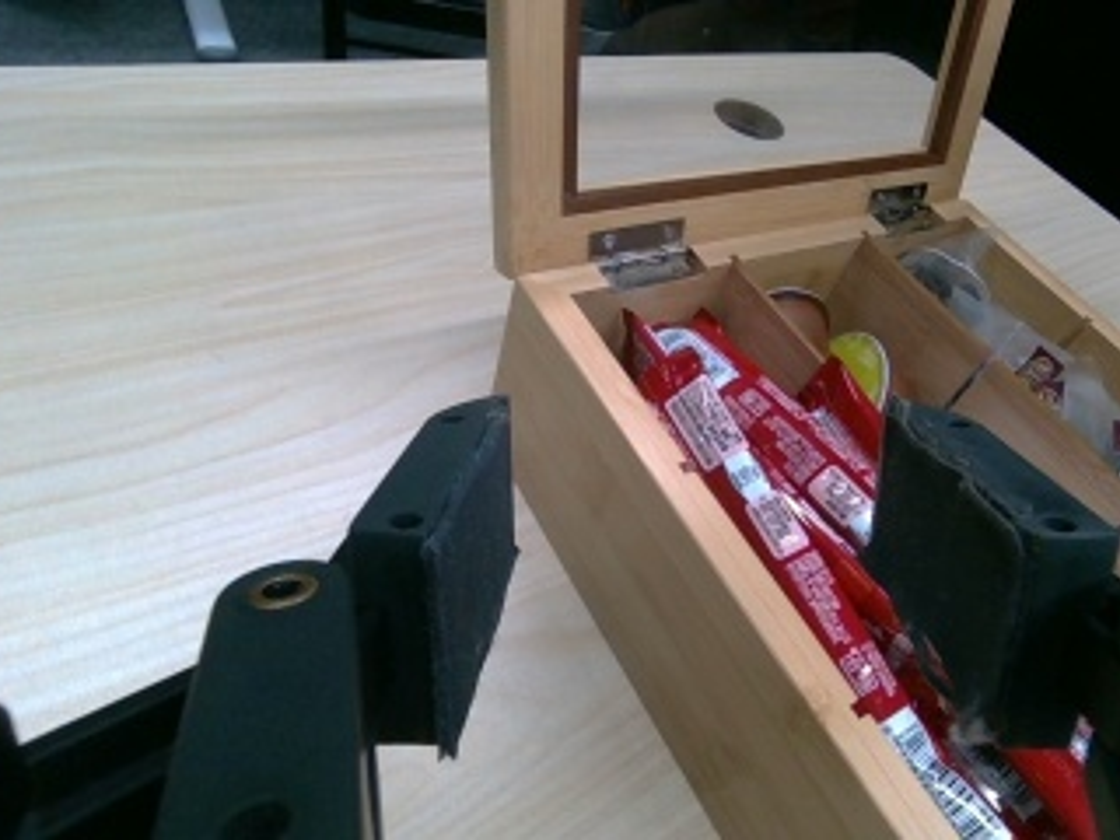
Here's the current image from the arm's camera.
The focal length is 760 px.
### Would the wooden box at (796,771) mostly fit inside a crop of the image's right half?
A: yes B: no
A: yes

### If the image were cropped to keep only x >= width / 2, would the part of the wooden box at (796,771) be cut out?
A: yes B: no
B: no

